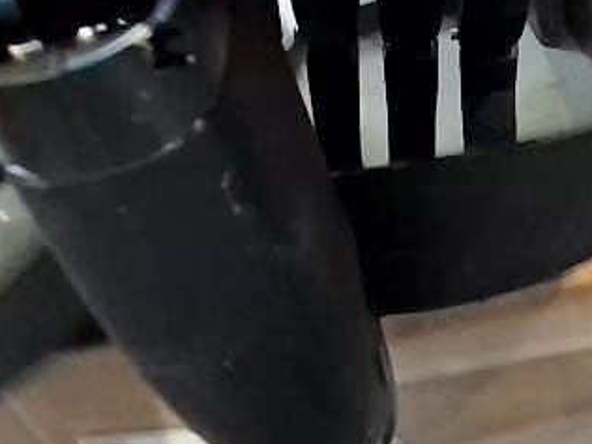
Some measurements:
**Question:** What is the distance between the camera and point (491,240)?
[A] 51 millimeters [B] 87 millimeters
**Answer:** B

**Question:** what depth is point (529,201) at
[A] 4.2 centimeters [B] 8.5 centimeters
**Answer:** B

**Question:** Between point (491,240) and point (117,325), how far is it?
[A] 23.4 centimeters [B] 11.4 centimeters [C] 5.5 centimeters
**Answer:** C

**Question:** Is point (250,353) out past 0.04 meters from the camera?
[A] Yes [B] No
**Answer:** A

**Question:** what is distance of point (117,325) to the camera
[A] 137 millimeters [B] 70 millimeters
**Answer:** B

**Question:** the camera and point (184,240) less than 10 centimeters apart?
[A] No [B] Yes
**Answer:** B

